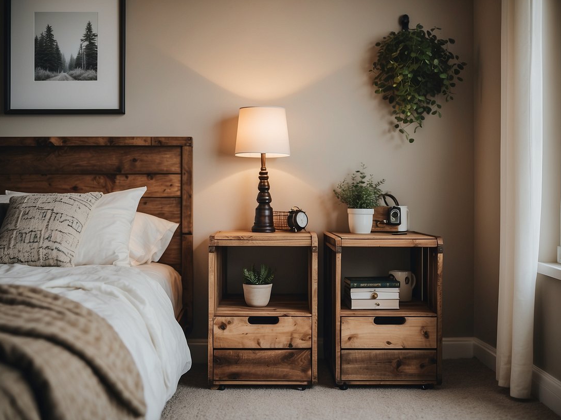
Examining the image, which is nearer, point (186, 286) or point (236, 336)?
point (236, 336)

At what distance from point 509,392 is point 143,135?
2470 mm

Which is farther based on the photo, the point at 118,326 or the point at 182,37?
the point at 182,37

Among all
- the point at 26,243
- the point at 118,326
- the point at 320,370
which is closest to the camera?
the point at 118,326

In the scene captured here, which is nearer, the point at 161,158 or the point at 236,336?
the point at 236,336

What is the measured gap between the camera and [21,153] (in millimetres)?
2547

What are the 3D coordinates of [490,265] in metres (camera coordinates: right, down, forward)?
(1.23, 0.33, 2.47)

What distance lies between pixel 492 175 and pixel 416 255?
63 cm

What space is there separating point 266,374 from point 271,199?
962mm

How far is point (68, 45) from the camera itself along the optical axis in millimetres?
2593

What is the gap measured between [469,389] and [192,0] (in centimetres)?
274

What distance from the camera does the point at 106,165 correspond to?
2.55 meters

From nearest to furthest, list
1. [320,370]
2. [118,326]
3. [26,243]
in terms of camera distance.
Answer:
[118,326] < [26,243] < [320,370]

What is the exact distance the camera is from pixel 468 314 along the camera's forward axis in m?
2.66

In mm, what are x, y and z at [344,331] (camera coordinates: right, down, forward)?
(331, 634, 2176)

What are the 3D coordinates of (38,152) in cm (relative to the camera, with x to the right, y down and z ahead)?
(-149, -35, 255)

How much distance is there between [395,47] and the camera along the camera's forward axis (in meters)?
2.53

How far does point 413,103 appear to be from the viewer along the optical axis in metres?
2.53

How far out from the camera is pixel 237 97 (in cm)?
261

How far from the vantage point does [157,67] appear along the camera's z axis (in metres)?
2.60

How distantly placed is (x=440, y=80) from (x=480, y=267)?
117 cm

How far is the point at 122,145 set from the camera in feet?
8.30

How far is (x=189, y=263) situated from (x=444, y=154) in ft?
5.65
